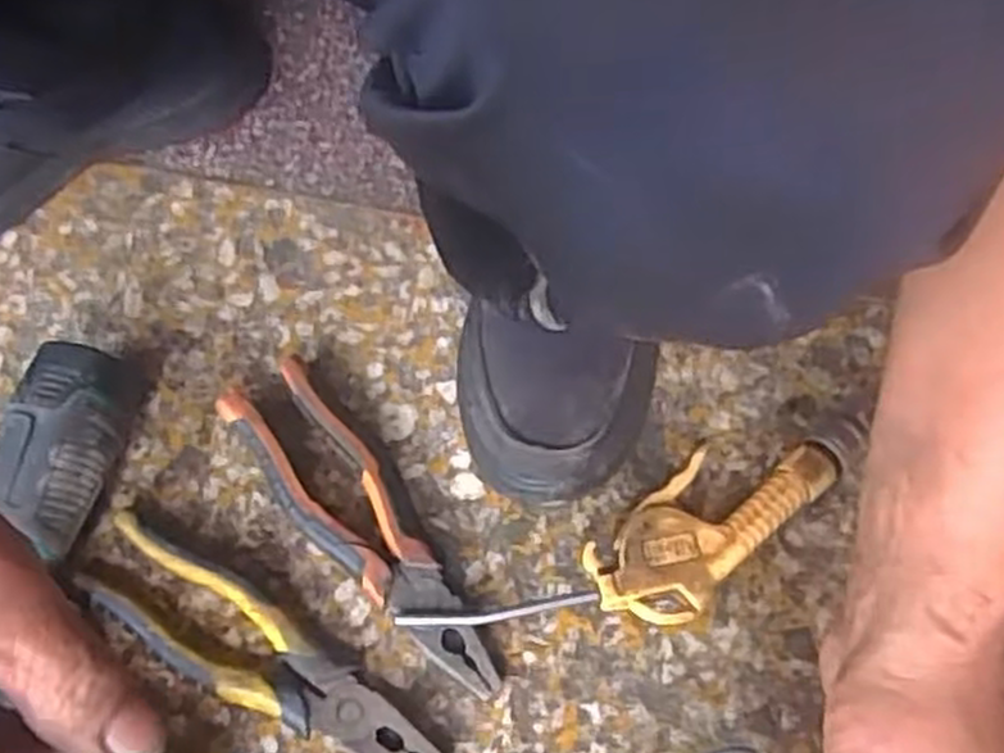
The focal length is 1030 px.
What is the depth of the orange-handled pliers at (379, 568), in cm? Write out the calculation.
Opposite edges: (277, 359), (502, 690)
Actual size across the line of sight ≈ 19.5 cm
Size in pixels = √((502 - 277)² + (690 - 359)²) = 400 px
Distance from the camera = focal length × actual size / size in pixels = 1030 × 19.5 / 400 = 50.2 cm
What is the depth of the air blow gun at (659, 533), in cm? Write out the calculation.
Opposite edges: (395, 623), (864, 432)
Actual size across the line of sight ≈ 24.6 cm
Size in pixels = √((864 - 395)² + (623 - 432)²) = 506 px
Distance from the camera = focal length × actual size / size in pixels = 1030 × 24.6 / 506 = 50.1 cm
